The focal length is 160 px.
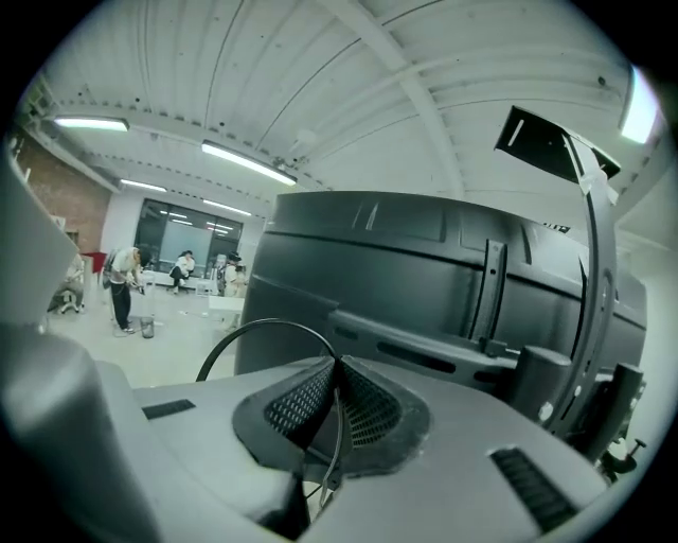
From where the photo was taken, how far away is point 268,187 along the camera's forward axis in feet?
9.102

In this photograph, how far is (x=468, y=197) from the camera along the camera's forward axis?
5.308 ft

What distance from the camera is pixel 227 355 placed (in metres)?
1.922

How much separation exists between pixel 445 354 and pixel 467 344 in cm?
4.1

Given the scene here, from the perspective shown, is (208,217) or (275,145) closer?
(275,145)

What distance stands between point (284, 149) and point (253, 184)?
1.475m

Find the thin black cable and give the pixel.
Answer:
[230, 337]

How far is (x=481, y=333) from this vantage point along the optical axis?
15.4cm

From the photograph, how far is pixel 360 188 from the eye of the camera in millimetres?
2339

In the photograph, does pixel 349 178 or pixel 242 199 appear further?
pixel 242 199

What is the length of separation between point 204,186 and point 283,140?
8.891 feet

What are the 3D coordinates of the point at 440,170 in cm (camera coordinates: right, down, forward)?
(113.0, -122.1, 145.9)

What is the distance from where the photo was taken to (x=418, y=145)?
48.13 inches

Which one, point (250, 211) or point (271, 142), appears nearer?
point (271, 142)

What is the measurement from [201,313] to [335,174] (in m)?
3.888

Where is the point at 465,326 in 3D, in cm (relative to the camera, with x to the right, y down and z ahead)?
(17.4, 6.8, 18.6)

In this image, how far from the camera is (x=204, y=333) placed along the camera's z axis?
2.237 m

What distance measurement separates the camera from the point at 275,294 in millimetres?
323
